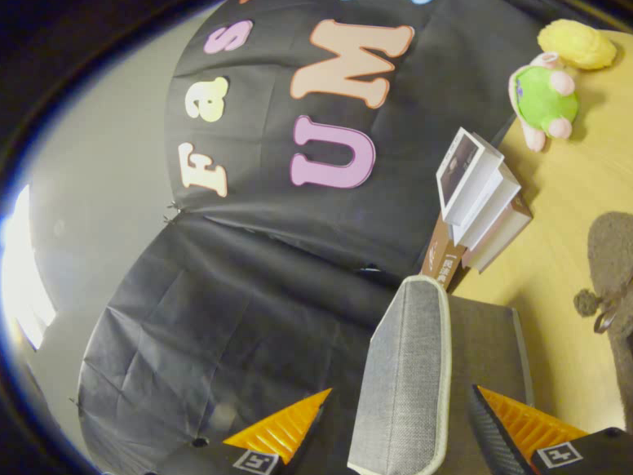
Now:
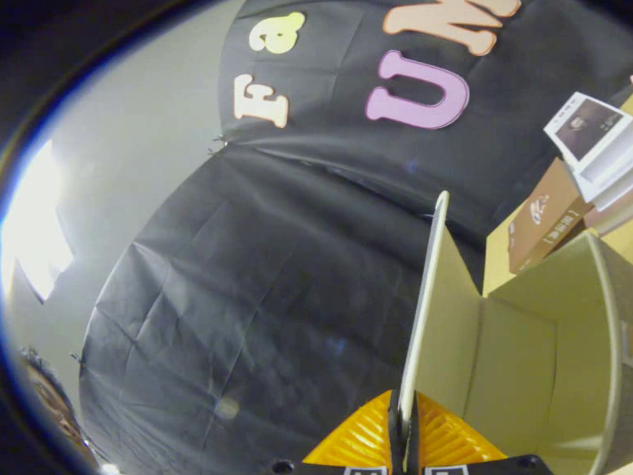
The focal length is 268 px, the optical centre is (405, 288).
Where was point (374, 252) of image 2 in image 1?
[313, 308]
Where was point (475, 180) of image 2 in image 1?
[397, 232]
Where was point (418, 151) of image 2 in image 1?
[341, 210]
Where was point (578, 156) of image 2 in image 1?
[446, 200]
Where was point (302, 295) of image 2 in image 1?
[253, 351]
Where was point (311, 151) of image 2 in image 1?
[251, 218]
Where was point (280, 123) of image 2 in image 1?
[221, 193]
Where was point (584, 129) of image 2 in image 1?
[455, 170]
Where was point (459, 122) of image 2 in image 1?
[371, 178]
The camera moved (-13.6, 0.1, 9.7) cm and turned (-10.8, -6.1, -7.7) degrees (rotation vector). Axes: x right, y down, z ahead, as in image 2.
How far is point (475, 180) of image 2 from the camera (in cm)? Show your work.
Match in image 1: (397, 232)
Lens distortion: too large to triangulate
Depth by eye ≈ 86.7 cm
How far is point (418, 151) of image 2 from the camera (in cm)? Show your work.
Match in image 1: (341, 210)
Lens distortion: too large to triangulate
Depth by eye ≈ 82.9 cm
